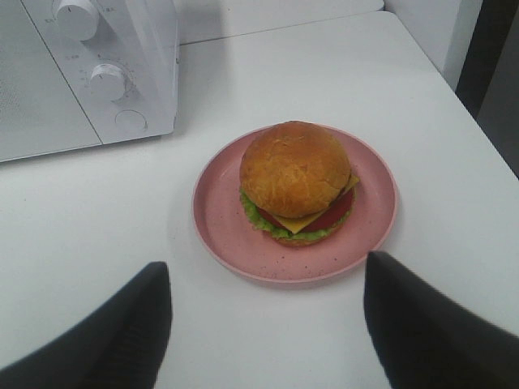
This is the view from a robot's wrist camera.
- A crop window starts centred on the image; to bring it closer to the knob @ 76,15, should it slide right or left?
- Left
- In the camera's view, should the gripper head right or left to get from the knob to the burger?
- Right
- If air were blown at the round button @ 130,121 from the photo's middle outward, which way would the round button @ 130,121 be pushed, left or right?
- Left
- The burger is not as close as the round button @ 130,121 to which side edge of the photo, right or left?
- Left
